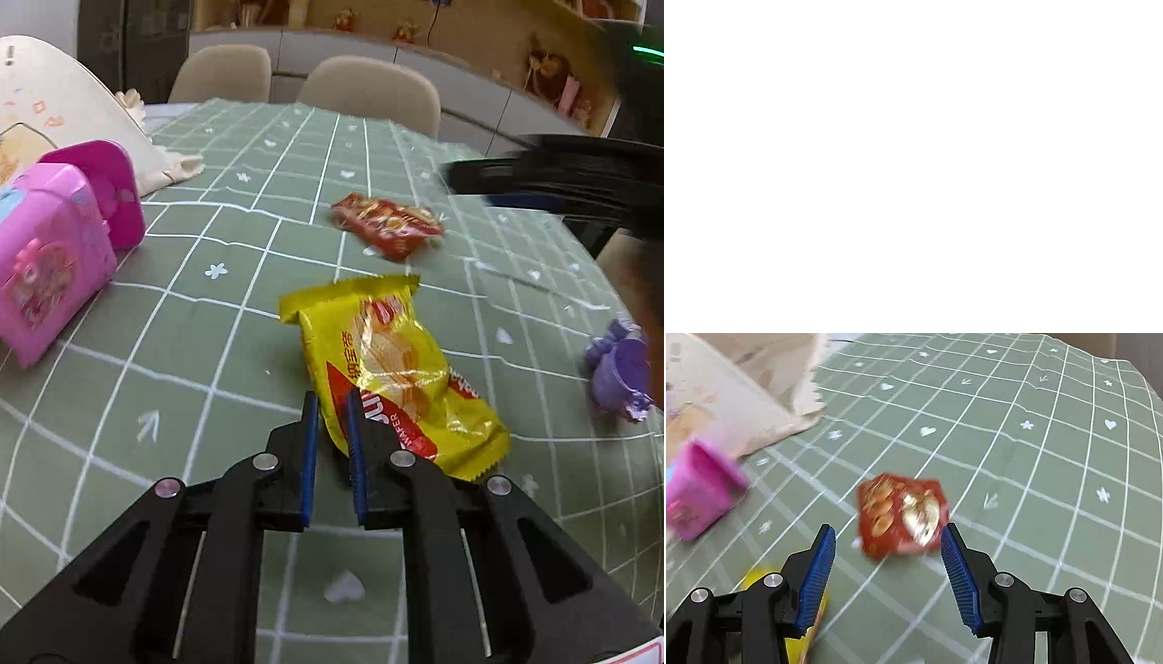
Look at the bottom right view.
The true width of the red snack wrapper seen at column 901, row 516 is 7.0 centimeters.
